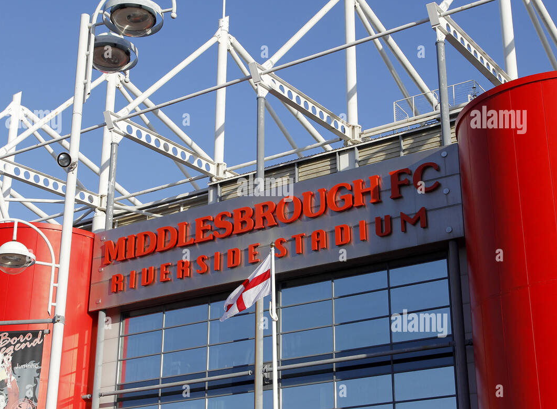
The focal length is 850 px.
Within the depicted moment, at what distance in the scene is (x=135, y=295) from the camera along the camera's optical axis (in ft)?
85.5

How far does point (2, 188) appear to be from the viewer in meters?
41.4

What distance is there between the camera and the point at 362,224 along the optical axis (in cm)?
2239

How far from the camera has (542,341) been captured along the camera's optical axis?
17.2 metres

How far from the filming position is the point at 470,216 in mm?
19789

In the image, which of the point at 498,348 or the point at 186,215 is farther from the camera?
the point at 186,215

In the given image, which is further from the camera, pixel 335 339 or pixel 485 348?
pixel 335 339

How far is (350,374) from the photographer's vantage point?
71.7 ft

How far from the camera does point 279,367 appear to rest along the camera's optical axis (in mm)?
22714

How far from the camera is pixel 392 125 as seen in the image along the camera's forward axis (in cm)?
3245

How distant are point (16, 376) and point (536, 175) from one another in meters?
16.1

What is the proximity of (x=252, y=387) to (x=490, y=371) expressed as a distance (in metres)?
7.57

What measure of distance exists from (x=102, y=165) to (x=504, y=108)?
69.5 feet

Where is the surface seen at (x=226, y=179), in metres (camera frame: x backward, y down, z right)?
(-31.37, -0.94, -1.91)

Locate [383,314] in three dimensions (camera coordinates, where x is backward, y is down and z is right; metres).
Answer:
(-21.93, 2.84, 2.73)

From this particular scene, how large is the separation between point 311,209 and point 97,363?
844 cm

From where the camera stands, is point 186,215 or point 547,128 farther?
point 186,215

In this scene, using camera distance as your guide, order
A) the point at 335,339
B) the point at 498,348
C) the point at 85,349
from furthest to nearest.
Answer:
1. the point at 85,349
2. the point at 335,339
3. the point at 498,348

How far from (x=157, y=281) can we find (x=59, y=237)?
12.7 feet

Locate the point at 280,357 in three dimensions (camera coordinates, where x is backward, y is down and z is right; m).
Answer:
(-23.31, 4.21, 0.04)

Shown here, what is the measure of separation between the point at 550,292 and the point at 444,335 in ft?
12.7

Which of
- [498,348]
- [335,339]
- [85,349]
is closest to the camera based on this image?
[498,348]

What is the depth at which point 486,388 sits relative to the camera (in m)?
18.1
